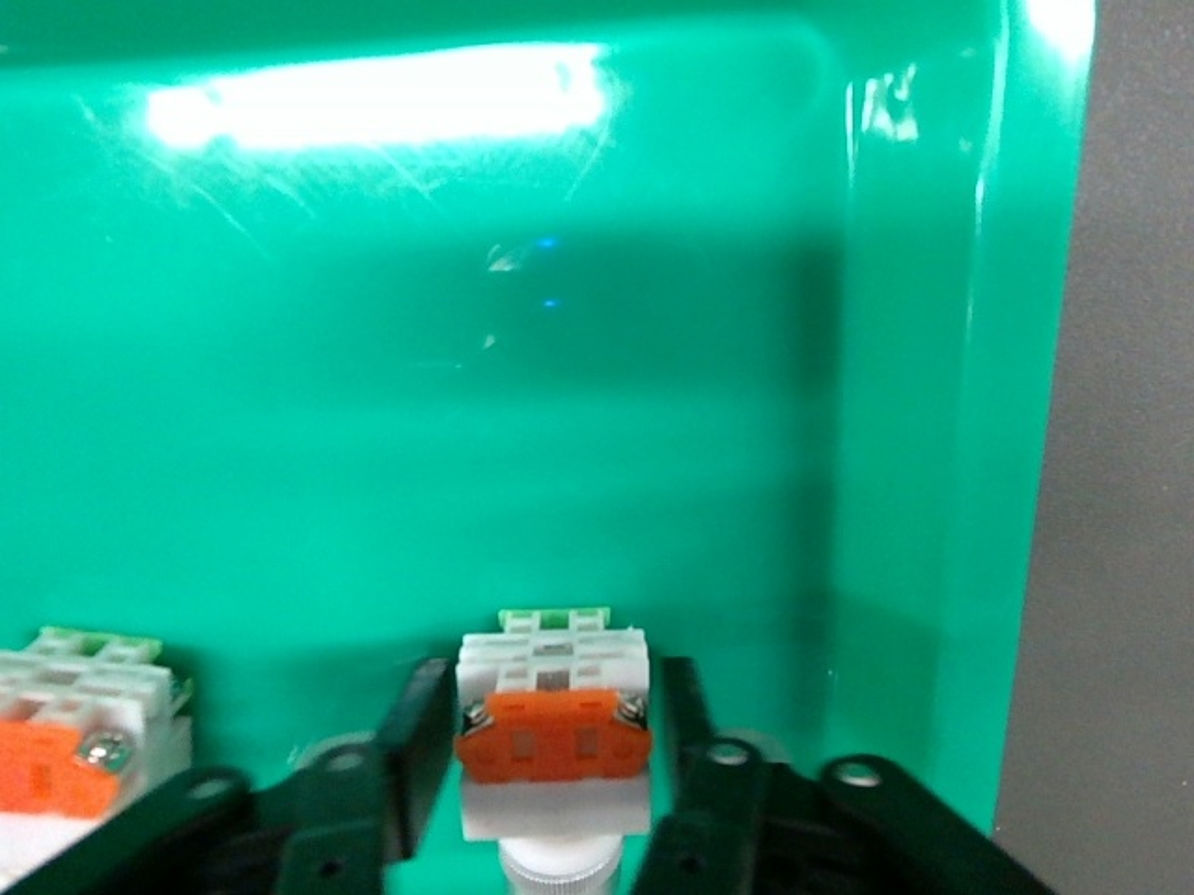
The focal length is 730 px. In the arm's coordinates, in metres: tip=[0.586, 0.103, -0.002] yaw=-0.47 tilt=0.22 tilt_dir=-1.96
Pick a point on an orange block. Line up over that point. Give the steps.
Orange block: pixel (556, 735)
Spot straight below the gripper: (557, 728)
Error right in the picture ≈ 0.002 m
Error up in the picture ≈ 0.020 m
Picture right, in the arm's axes = (cos(yaw), sin(yaw)) = (cos(-0.47), sin(-0.47)) = (0.892, -0.453)
Picture up, in the arm's axes = (-sin(yaw), cos(yaw)) = (0.453, 0.892)
Move = error right · picture right + error up · picture up = 0.002 · (0.892, -0.453) + 0.020 · (0.453, 0.892) = (0.011, 0.017) m
Goal = tip + move = (0.586, 0.103) + (0.011, 0.017) = (0.597, 0.120) m
Distance to move = √(0.011² + 0.017²) = 0.02025 m
Lined up to begin with (within 0.02 m)? 0.02025 ≥ 0.02, so no
